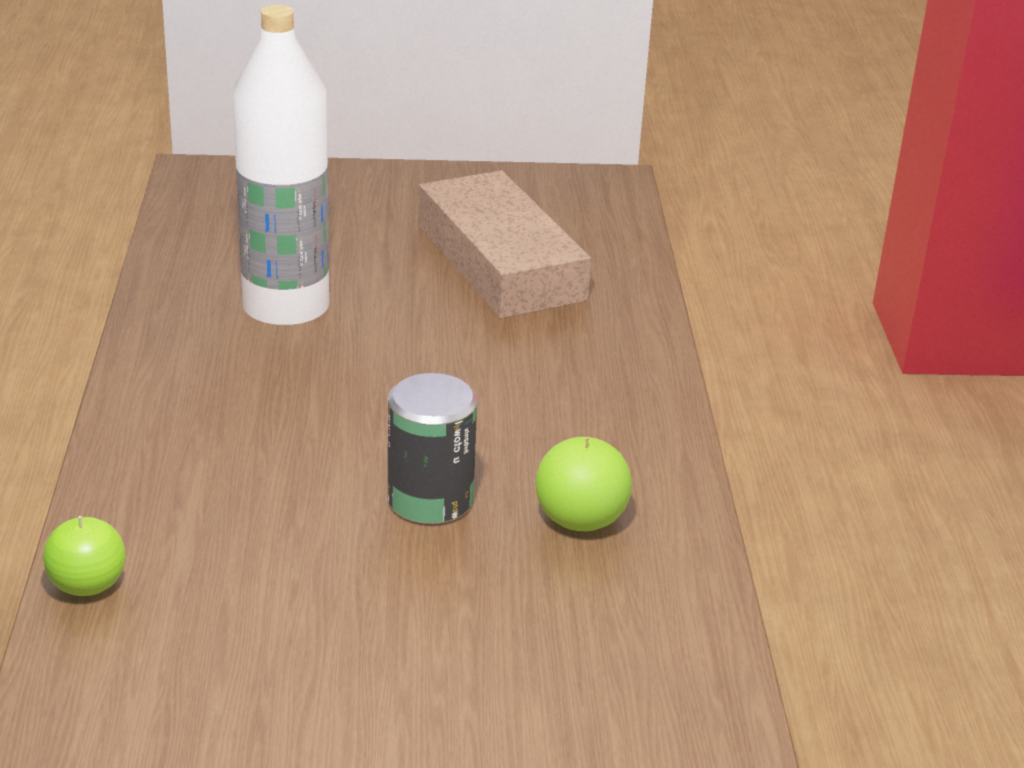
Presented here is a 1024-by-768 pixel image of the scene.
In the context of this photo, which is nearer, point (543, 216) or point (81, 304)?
point (543, 216)

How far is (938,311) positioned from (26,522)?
59.06 inches

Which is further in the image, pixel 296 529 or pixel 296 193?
pixel 296 193

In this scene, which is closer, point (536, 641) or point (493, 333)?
point (536, 641)

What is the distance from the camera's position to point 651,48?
416.0 centimetres

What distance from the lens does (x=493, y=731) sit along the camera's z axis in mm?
1267

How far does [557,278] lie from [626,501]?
14.93 inches

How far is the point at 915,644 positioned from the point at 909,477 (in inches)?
15.72

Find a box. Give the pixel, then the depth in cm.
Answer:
[503, 243], 178.9 cm

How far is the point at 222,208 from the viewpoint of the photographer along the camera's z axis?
6.357 feet

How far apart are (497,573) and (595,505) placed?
3.86 inches

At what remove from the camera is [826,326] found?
3093 mm

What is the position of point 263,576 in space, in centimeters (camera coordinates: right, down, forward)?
(-20.1, 15.5, 140.3)

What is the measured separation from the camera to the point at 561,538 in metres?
1.462

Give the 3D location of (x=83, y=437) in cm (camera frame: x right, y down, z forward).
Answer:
(-38.3, 4.8, 155.5)

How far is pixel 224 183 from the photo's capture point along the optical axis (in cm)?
199.0

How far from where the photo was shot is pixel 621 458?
1455 mm

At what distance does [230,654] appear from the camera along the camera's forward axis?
1.324 metres

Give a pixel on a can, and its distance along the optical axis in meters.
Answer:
(431, 448), 1.423 meters
